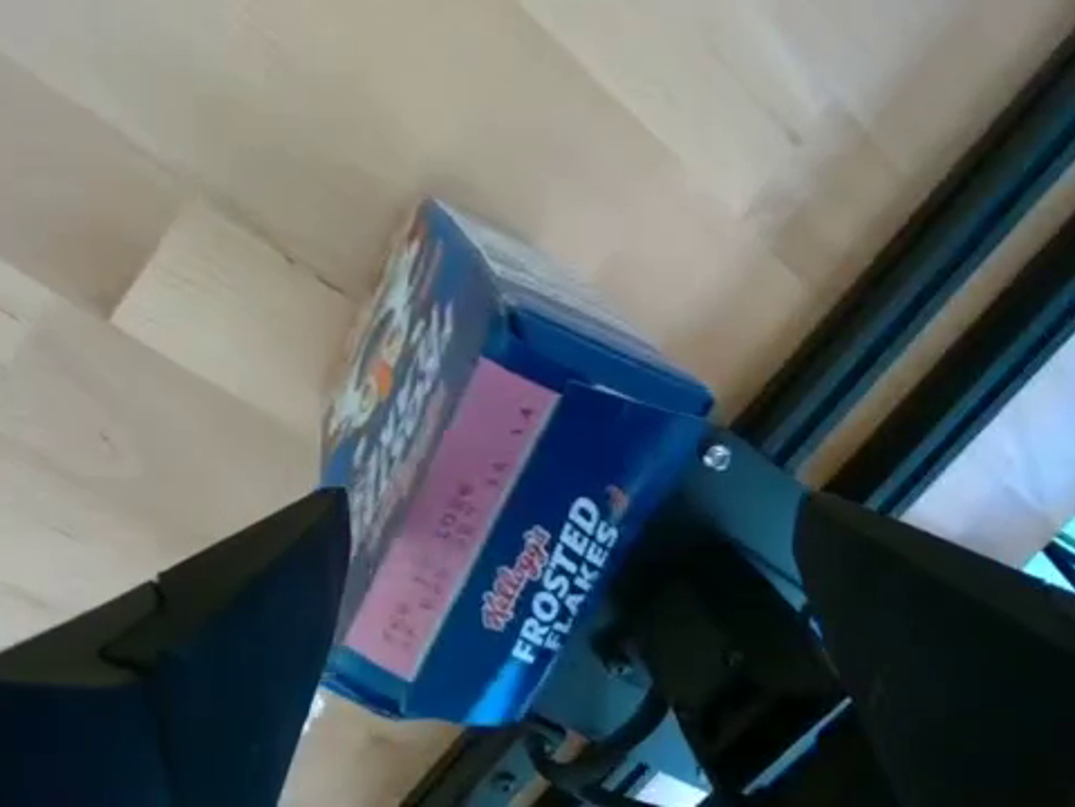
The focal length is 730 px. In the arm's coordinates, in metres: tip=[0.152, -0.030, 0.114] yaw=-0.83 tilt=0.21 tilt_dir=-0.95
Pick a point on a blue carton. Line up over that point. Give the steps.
Blue carton: at (511, 436)
Spot straight below the gripper: (571, 501)
Error right in the picture ≈ -0.009 m
Error up in the picture ≈ 0.012 m
Picture right, in the arm's axes = (cos(yaw), sin(yaw)) = (cos(-0.83), sin(-0.83)) = (0.675, -0.738)
Picture up, in the arm's axes = (-sin(yaw), cos(yaw)) = (0.738, 0.675)
Move = error right × picture right + error up × picture up = -0.009 × (0.675, -0.738) + 0.012 × (0.738, 0.675) = (0.003, 0.015) m
Goal = tip + move = (0.152, -0.030) + (0.003, 0.015) = (0.155, -0.015) m
Distance to move = √(0.003² + 0.015²) = 0.015 m
Already lined up (within 0.02 m)? 0.015 < 0.02, so yes
